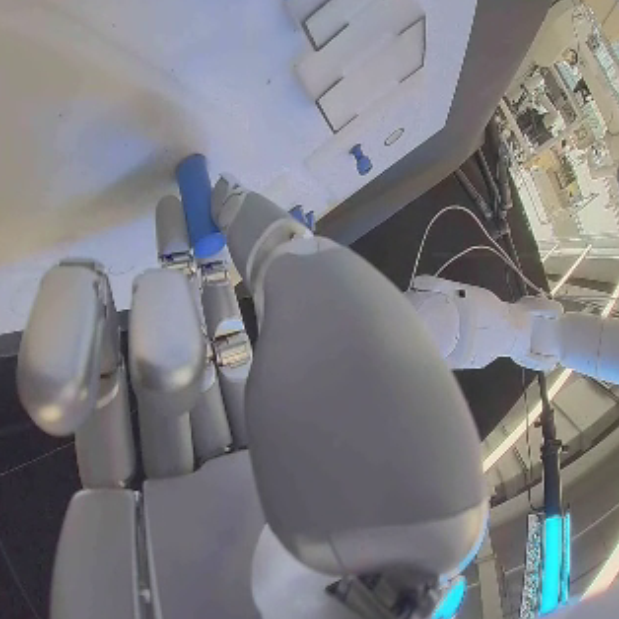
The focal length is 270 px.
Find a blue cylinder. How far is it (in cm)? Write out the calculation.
Pixel: (192, 172)
Edge pixels: (188, 158), (211, 256)
Size in pixels = √((211 - 188)² + (256 - 158)²) = 101 px
Physical size ≈ 4.5 cm
Distance = focal length × physical size / size in pixels = 270 × 4.5 / 101 = 12.0 cm
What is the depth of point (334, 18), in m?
0.089
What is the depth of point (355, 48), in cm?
10.4
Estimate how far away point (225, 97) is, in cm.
11.7
